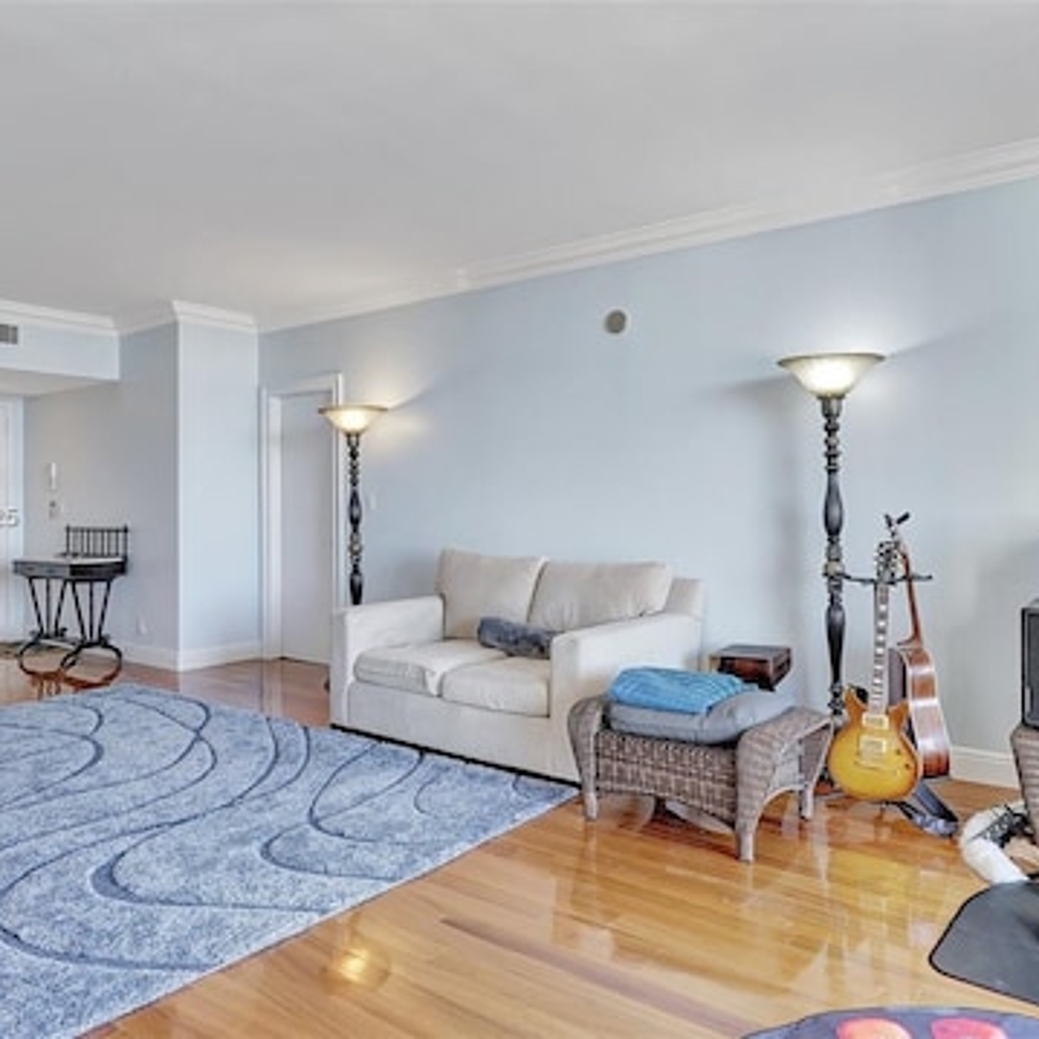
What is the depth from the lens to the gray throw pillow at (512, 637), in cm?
409.0
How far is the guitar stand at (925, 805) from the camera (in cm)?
301.4
